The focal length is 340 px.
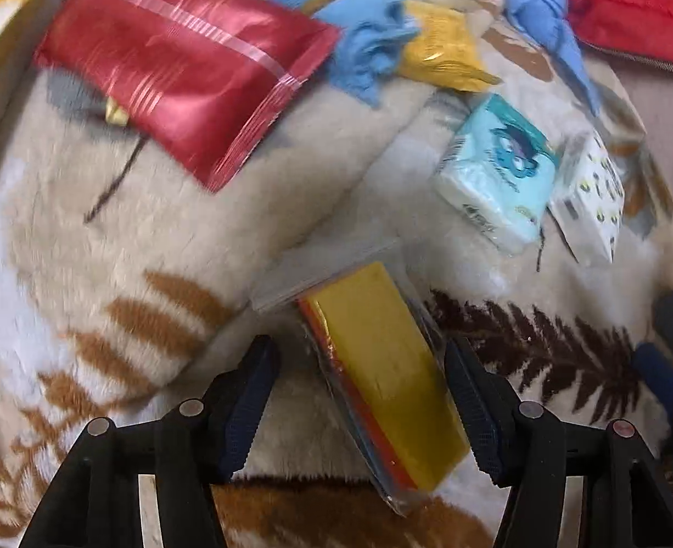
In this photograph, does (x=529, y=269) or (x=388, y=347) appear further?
(x=529, y=269)

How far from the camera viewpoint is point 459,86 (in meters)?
0.15

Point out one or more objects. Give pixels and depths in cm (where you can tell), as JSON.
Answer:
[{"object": "plush leaf-patterned blanket", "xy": [91, 211], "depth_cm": 11.0}, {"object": "clear-bagged yellow slab", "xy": [393, 376]}]

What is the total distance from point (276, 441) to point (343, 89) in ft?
0.48

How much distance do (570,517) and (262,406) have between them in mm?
184

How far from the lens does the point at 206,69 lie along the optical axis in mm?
105

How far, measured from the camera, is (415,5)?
0.439ft

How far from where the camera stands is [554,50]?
0.20 metres

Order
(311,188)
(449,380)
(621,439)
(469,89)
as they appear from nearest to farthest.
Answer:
(621,439) → (449,380) → (311,188) → (469,89)

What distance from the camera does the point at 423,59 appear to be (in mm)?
132

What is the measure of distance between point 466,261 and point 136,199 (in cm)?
14.2

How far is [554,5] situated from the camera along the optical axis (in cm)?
17.1

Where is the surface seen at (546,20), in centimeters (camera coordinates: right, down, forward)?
(17.3, -21.4, 18.4)

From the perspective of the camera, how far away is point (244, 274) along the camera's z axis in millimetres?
111

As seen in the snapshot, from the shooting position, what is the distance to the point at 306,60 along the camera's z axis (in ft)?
0.38

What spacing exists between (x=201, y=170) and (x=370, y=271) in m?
0.07

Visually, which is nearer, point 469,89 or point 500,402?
point 500,402

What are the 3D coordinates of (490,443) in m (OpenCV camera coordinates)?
(0.036, 0.041, 0.068)
